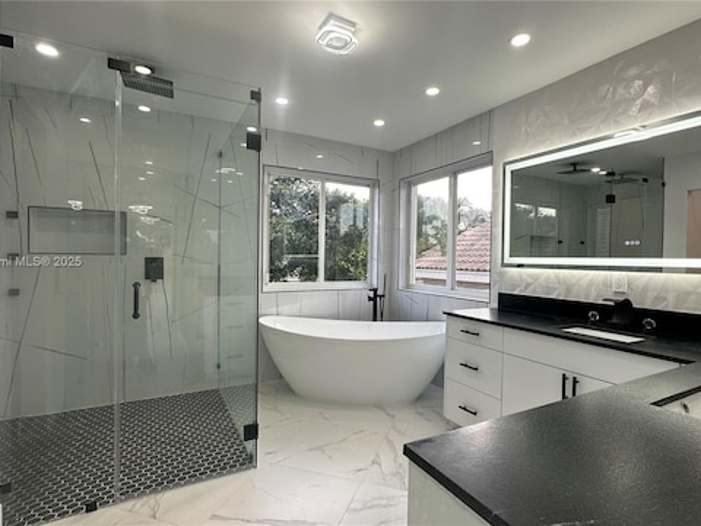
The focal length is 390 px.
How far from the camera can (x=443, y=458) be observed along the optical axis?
687 mm

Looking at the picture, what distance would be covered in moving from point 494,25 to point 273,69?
1.39 metres

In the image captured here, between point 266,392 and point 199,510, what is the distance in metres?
1.62

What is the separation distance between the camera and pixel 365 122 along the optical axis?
351cm

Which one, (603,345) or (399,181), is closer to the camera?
(603,345)

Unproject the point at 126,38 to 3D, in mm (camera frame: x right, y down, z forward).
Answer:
(-1300, -1303, 2301)

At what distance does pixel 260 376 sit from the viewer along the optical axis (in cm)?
383

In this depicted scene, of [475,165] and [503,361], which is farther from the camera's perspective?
[475,165]

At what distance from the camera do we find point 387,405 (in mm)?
3214

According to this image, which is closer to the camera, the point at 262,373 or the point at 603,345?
the point at 603,345

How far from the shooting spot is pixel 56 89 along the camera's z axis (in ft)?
9.16

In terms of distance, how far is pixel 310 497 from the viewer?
80.5 inches

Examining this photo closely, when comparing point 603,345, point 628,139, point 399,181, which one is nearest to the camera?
point 603,345

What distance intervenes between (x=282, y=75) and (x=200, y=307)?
78.2 inches

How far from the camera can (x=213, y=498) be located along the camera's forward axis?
204 cm

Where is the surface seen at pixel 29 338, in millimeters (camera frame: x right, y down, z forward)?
(-2182, 513, 2719)

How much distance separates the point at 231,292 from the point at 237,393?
0.78 m

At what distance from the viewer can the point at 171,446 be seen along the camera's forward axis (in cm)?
254

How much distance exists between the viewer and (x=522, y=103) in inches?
113

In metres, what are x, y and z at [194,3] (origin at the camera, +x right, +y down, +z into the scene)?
(-0.77, -1.28, 1.95)

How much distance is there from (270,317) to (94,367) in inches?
55.8

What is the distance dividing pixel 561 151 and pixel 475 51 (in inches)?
35.9

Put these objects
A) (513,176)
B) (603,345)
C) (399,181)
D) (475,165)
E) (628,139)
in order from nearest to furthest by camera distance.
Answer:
(603,345), (628,139), (513,176), (475,165), (399,181)
